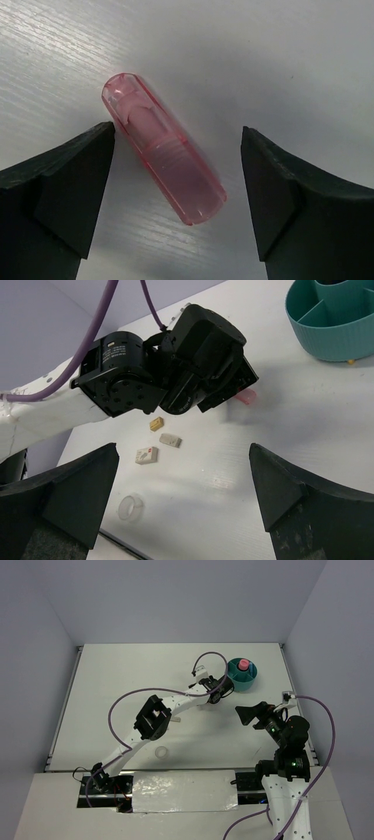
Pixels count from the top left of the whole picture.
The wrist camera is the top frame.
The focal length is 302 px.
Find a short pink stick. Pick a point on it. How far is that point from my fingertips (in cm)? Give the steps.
Where the fingertips would meet: at (174, 132), depth ≈ 14.9 cm
Short pink stick: at (164, 150), depth ≈ 14.3 cm
Ahead = object depth - fingertip depth = 14.3 - 14.9 = -0.6 cm
Right of the fingertips ≈ -0.5 cm
Down from the fingertips ≈ 0.8 cm
Straight-line distance = √(ahead² + right² + down²) = √((-0.6)² + (-0.5)² + 0.8²) = 1.1 cm
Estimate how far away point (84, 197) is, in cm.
11.1
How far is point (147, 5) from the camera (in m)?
0.145
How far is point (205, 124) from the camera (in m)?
0.155
